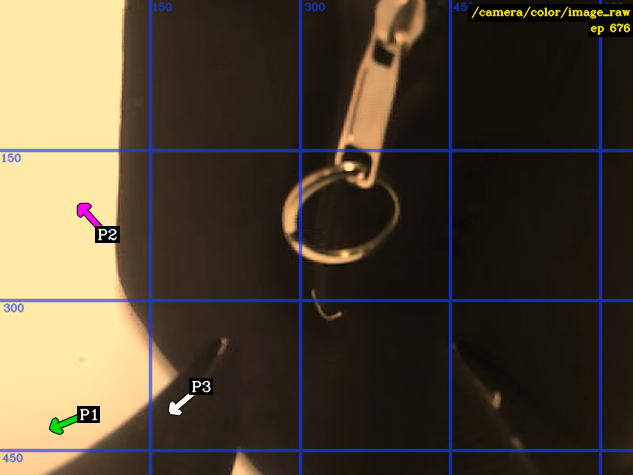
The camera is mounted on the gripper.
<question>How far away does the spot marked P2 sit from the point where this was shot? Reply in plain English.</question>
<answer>Depth: 0.223 m.</answer>
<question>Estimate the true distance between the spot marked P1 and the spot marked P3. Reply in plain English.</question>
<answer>That's roughly 0.099 m.</answer>
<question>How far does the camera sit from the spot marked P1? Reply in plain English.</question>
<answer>It's about 0.166 m away.</answer>
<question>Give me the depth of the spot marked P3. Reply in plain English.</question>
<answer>Depth: 0.088 m.</answer>
